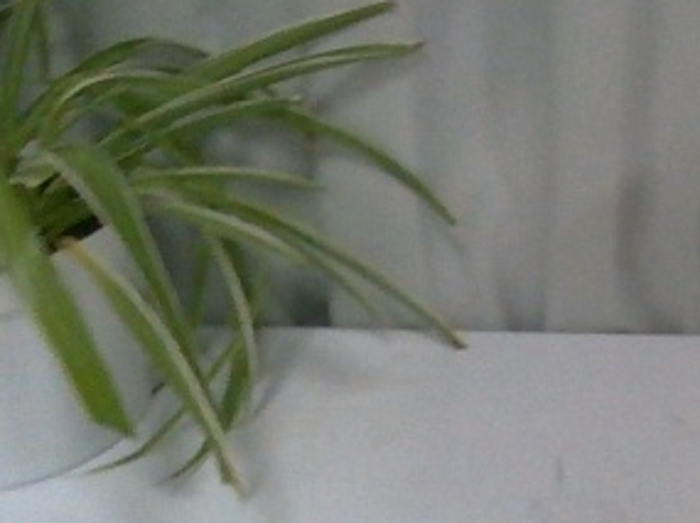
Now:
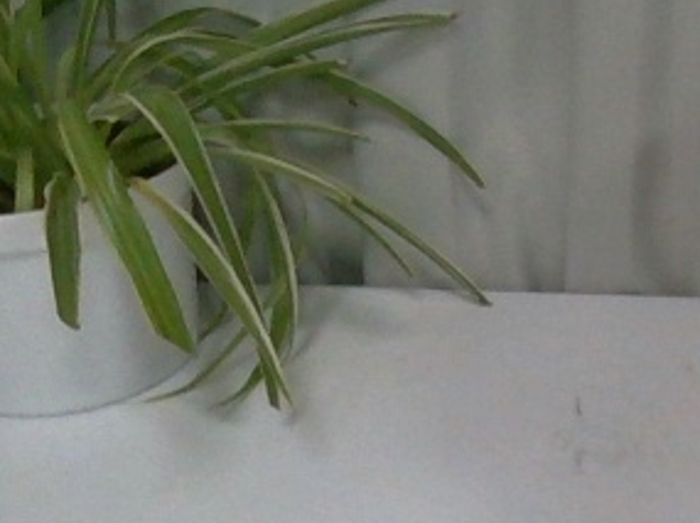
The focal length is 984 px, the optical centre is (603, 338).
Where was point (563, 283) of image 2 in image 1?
[544, 322]
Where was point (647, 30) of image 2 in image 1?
[629, 59]
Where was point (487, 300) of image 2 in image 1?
[462, 343]
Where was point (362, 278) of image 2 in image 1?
[328, 319]
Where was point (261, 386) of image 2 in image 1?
[212, 458]
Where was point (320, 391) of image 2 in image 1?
[280, 456]
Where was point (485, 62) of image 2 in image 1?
[454, 93]
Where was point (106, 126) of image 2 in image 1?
[29, 186]
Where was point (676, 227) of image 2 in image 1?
[663, 263]
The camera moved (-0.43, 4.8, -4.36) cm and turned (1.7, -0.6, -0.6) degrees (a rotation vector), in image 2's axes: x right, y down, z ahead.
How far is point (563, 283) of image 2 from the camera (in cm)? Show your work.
Same point in image 1: (544, 322)
Lens distortion: small
With the camera's turn undone = (544, 322) rotated by (-1.7, 0.6, 0.6) degrees = (554, 351)
Disparity in y = 351 - 283 = 68 px
Pixels from centre = 351 - 338 = 13 px
Depth = (focal length · move down - pixels from centre · move ahead) / disparity = (984 · 4.8 - 13 · (-4.36)) / 68 = (4723.2 - (-56.68)) / 68 = 4779.88 / 68 = 70.3 cm
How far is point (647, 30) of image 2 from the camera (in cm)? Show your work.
Same point in image 1: (629, 59)
Lens distortion: small
With the camera's turn undone = (629, 59) rotated by (-1.7, 0.6, 0.6) degrees = (642, 91)
Disparity in y = 91 - 30 = 61 px
Pixels from centre = 91 - 338 = -247 px
Depth = (focal length · move down - pixels from centre · move ahead) / disparity = (984 · 4.8 - (-247) · (-4.36)) / 61 = (4723.2 - 1076.92) / 61 = 3646.28 / 61 = 59.8 cm
